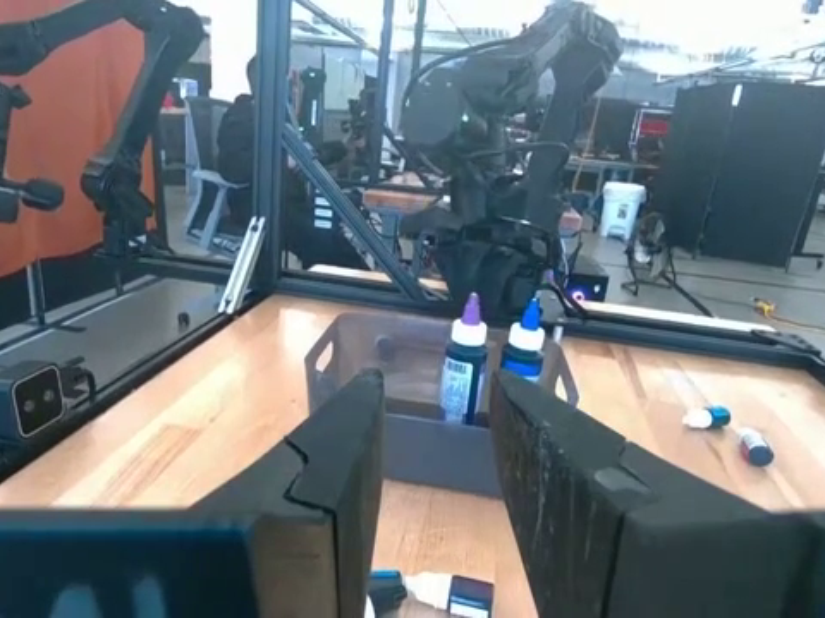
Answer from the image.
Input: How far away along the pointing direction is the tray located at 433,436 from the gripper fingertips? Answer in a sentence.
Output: Along the gripper's pointing direction, the tray located at 433,436 lies ahead of the fingertips by 8.8 inches.
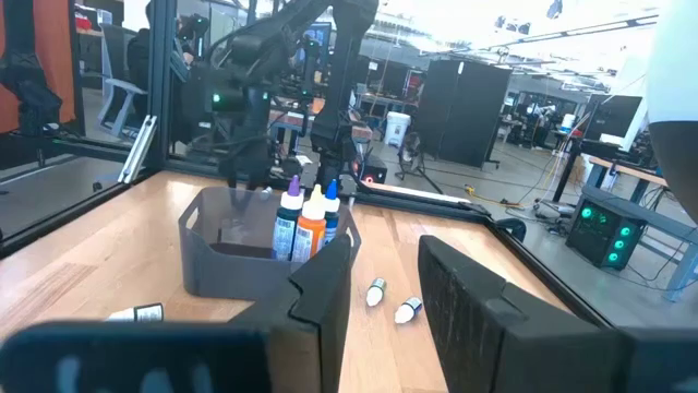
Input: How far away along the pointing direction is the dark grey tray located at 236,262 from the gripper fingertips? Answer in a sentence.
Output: Along the gripper's pointing direction, the dark grey tray located at 236,262 lies ahead of the fingertips by 8.5 inches.
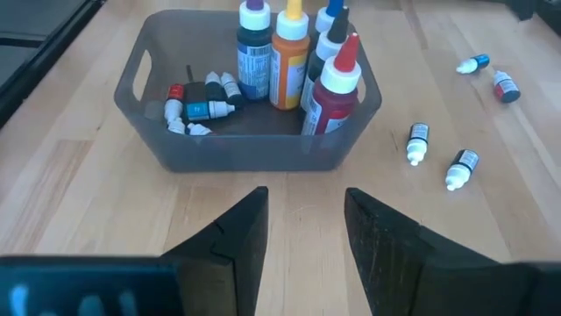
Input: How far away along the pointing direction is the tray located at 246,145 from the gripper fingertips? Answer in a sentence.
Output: Along the gripper's pointing direction, the tray located at 246,145 lies ahead of the fingertips by 4.3 inches.
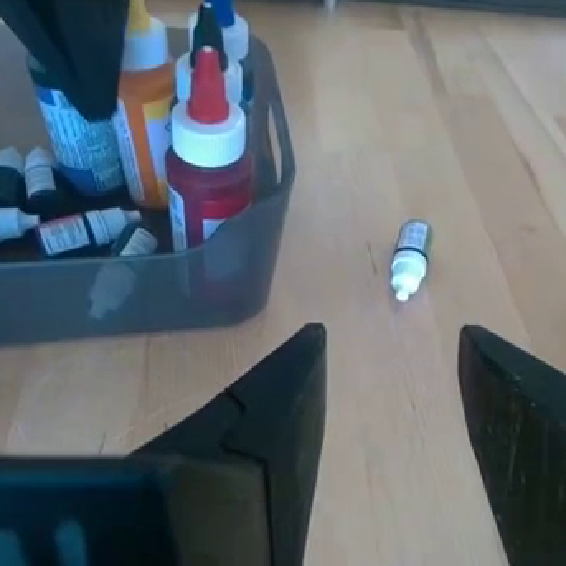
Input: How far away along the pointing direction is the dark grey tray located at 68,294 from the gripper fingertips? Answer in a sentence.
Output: Along the gripper's pointing direction, the dark grey tray located at 68,294 lies ahead of the fingertips by 3.6 inches.
